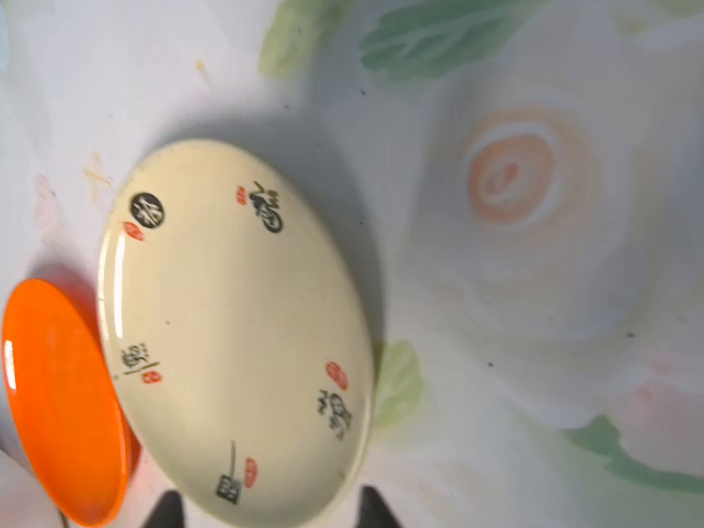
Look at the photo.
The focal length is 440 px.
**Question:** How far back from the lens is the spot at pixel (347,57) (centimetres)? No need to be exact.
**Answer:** Close to 15 centimetres.

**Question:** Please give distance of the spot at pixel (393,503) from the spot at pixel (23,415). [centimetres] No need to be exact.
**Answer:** ~28 centimetres

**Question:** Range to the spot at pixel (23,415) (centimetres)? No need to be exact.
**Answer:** The depth is 28 centimetres.

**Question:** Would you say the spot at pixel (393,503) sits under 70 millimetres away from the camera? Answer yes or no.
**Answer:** No

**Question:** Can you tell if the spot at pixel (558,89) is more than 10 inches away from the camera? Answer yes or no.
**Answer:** No

